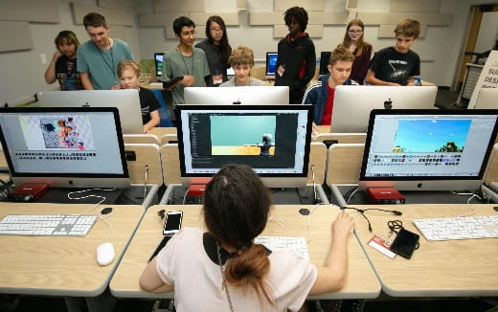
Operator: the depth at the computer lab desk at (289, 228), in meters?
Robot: Around 1.60 metres
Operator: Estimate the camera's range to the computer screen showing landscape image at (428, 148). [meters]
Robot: Around 1.72 metres
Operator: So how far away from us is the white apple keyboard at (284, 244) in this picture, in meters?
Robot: Around 1.49 metres
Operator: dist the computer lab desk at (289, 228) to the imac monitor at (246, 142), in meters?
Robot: Around 0.44 metres
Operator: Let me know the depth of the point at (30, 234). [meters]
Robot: Around 1.57 metres
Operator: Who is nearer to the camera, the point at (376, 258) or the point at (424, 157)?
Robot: The point at (376, 258)
